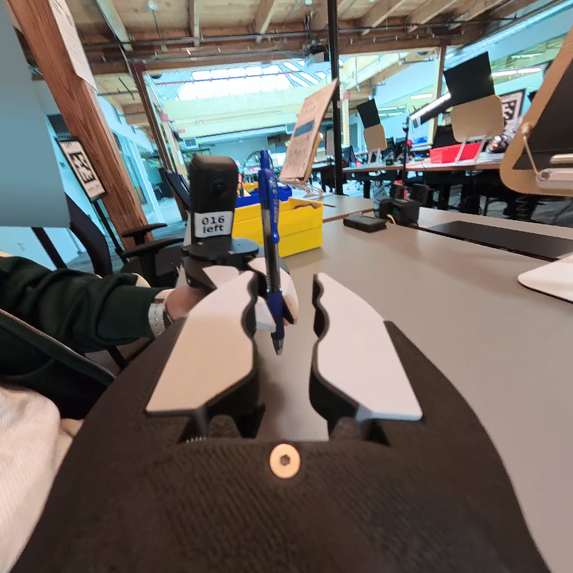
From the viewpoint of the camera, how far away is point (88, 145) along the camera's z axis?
4.749 feet

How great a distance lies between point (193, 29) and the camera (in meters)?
4.198

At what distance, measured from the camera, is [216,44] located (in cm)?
471.8

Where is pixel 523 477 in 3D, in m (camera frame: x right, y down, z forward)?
(0.150, 0.121, 0.156)

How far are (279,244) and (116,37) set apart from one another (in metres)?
5.903

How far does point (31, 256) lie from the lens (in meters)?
3.226

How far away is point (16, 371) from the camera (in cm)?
25.8

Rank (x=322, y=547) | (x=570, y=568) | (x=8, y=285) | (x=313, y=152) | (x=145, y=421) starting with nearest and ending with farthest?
(x=322, y=547), (x=145, y=421), (x=570, y=568), (x=8, y=285), (x=313, y=152)

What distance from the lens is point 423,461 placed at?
0.054 metres

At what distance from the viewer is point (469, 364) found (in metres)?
0.239

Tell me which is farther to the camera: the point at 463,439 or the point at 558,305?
the point at 558,305

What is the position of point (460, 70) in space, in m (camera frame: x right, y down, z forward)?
(1.040, -1.284, 1.502)

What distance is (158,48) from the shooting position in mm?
4471

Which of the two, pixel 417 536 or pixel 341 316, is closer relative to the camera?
pixel 417 536

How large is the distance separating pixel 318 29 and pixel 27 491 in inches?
276.84

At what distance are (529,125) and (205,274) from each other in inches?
16.65

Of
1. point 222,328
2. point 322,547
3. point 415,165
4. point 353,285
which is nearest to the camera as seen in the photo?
point 322,547

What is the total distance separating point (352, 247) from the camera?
57.2 centimetres

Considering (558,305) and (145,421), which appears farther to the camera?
(558,305)

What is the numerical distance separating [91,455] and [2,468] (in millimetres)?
247

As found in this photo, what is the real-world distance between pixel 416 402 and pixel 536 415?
20.9 centimetres

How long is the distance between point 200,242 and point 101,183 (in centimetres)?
167.7

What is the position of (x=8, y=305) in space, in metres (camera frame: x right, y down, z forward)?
(-0.301, 0.022, 0.270)
